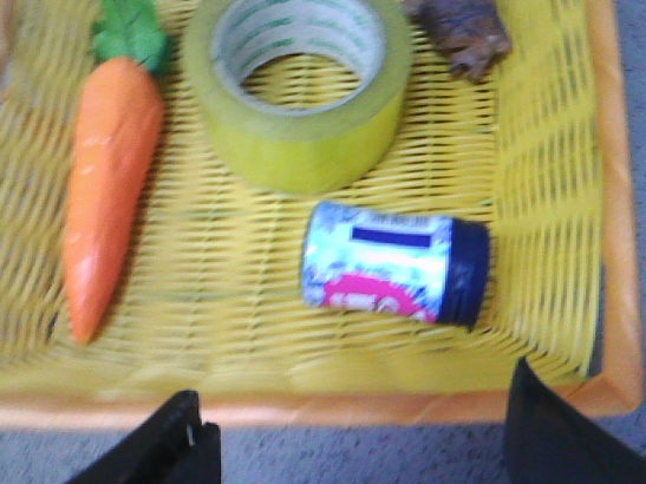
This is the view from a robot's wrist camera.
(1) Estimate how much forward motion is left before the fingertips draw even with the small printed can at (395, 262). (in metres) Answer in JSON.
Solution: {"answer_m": 0.131}
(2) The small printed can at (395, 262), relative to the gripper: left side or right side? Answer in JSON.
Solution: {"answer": "right"}
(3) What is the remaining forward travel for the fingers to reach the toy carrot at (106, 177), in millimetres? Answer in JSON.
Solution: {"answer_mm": 182}
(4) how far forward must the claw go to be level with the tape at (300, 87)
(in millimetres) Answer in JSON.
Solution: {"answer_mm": 258}
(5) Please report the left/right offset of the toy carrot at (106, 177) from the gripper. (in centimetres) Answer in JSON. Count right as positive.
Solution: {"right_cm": -12.0}
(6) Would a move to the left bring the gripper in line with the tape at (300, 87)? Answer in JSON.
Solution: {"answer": true}
